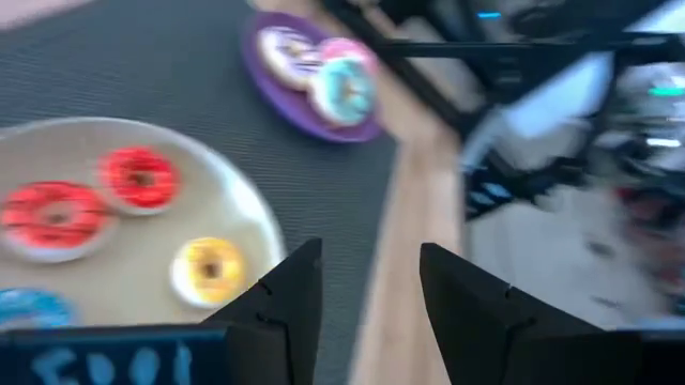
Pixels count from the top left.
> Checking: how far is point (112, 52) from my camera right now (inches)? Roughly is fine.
13 in
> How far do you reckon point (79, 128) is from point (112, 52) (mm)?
130 mm
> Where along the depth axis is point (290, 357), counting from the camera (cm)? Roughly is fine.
6 cm
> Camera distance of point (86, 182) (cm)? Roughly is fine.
23 cm
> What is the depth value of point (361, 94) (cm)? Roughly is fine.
46 cm
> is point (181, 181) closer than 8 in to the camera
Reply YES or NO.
NO
